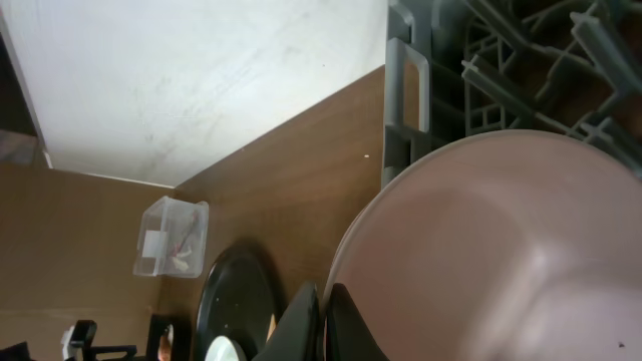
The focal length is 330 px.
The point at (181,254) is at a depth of 79.4 cm.
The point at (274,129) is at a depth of 59.7 cm.
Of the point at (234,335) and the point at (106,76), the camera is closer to the point at (106,76).
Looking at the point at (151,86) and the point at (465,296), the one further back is the point at (151,86).
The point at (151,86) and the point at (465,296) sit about 49.2 cm from each other.
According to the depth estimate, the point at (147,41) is 36.9 cm from the camera.
